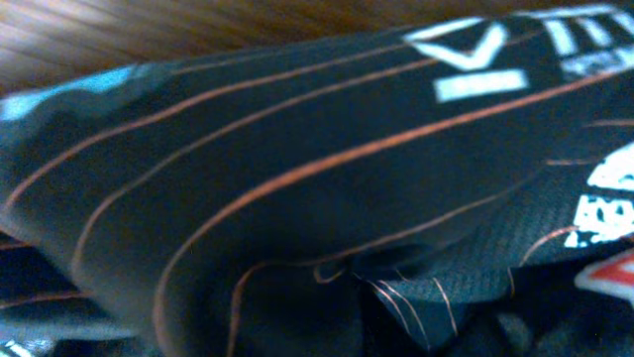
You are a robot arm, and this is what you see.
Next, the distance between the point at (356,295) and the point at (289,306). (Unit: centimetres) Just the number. 1.8
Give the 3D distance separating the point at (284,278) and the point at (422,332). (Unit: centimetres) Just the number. 4.2
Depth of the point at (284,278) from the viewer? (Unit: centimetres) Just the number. 7.2
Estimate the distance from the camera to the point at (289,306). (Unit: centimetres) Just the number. 7.1
